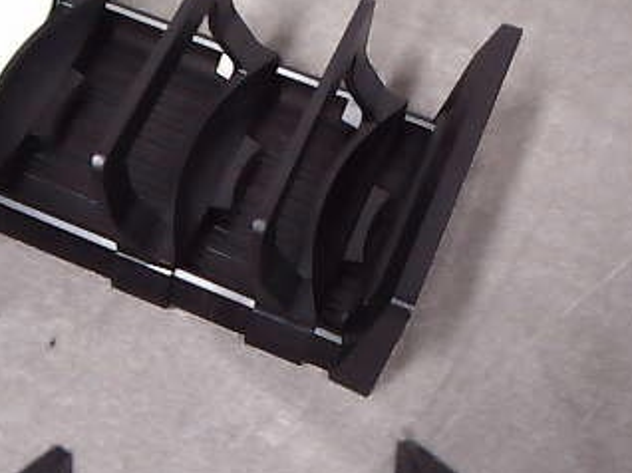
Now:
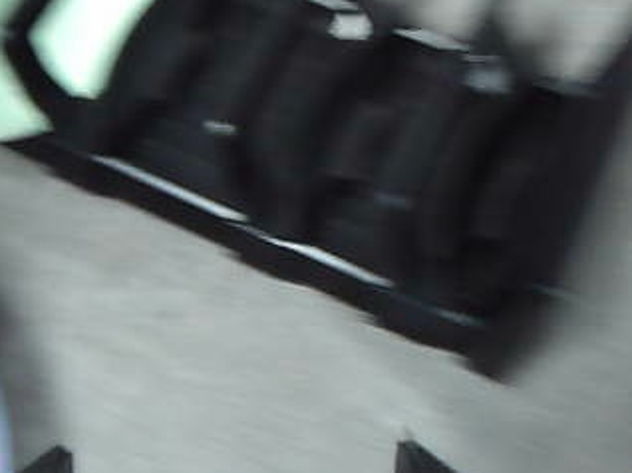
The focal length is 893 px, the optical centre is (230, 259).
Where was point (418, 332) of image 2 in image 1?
[290, 351]
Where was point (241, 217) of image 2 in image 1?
[121, 247]
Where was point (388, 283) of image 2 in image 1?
[263, 305]
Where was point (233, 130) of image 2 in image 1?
[115, 163]
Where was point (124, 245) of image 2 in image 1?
[8, 276]
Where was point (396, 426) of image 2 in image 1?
[270, 439]
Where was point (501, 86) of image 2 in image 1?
[370, 120]
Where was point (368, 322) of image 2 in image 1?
[242, 343]
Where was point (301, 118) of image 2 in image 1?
[177, 151]
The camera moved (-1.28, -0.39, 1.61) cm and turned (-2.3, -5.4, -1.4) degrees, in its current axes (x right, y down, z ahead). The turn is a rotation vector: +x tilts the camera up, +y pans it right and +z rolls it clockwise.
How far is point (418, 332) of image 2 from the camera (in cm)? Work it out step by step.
Match in image 1: (290, 351)
Lens distortion: small
With the camera's turn undone = (290, 351) rotated by (2.3, 5.4, 1.4) degrees = (373, 318)
Parallax in x = 373 - 418 = -45 px
Pixels from centre = 373 - 230 = 143 px
Depth = (focal length · move right - pixels from centre · move ahead) / parallax = (893 · (-1.28) - 143 · 1.61) / (-45) = (-1143.04 - 230.23) / (-45) = -1373.27 / (-45) = 30.5 cm
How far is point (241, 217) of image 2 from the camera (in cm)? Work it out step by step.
Match in image 1: (121, 247)
Lens distortion: small
With the camera's turn undone = (121, 247) rotated by (2.3, 5.4, 1.4) degrees = (206, 210)
Parallax in x = 206 - 241 = -35 px
Pixels from centre = 206 - 230 = -24 px
Depth = (focal length · move right - pixels from centre · move ahead) / parallax = (893 · (-1.28) - (-24) · 1.61) / (-35) = (-1143.04 - (-38.64)) / (-35) = -1104.4 / (-35) = 31.6 cm
